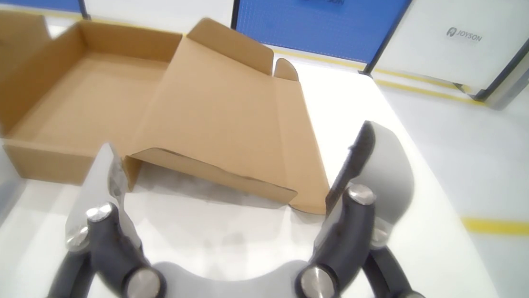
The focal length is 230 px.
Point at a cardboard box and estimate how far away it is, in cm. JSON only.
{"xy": [198, 104], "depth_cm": 33.8}
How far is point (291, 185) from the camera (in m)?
0.315
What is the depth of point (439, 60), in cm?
238.2
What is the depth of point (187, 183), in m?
0.304
